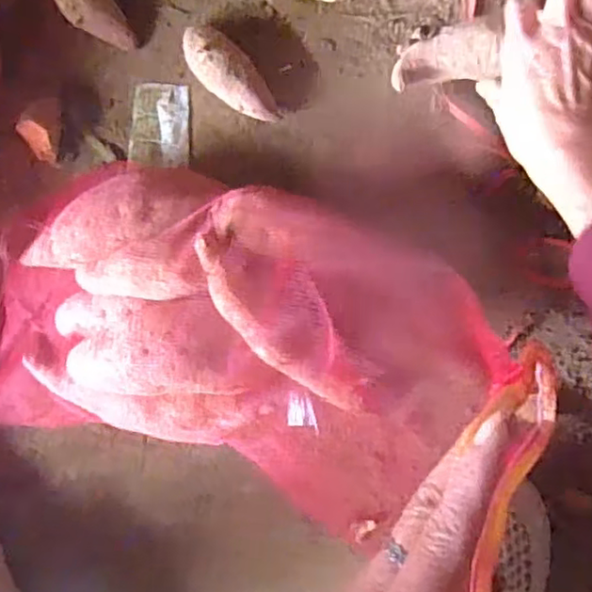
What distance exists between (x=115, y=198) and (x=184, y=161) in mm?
76

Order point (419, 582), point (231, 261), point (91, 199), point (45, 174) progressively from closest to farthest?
point (419, 582), point (231, 261), point (91, 199), point (45, 174)

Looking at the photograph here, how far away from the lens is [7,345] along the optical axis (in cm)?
48.8

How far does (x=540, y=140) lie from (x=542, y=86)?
0.032m

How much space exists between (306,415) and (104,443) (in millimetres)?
171

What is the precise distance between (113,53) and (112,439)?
0.315m

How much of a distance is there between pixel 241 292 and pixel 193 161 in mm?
161

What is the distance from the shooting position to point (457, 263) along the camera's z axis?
1.565 ft

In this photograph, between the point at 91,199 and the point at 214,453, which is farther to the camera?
the point at 214,453

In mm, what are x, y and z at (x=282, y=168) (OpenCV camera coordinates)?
(-11, -103, 492)

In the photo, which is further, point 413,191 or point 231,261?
point 413,191

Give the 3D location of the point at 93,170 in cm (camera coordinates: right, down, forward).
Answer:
(-16.7, -10.4, 50.3)

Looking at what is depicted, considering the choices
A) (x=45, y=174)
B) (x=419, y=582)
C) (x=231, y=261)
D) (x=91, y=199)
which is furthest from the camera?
(x=45, y=174)

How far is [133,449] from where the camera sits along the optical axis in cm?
52.2

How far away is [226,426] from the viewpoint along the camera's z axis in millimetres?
443

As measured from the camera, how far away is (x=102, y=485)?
52.2 centimetres

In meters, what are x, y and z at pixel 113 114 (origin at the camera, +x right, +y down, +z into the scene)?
(-0.150, -0.150, 0.498)

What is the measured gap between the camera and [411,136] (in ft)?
1.544

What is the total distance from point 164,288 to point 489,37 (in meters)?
0.275

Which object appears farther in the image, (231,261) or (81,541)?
(81,541)

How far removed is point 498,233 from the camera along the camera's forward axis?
464 millimetres

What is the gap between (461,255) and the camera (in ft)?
1.562

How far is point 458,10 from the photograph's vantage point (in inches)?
17.85
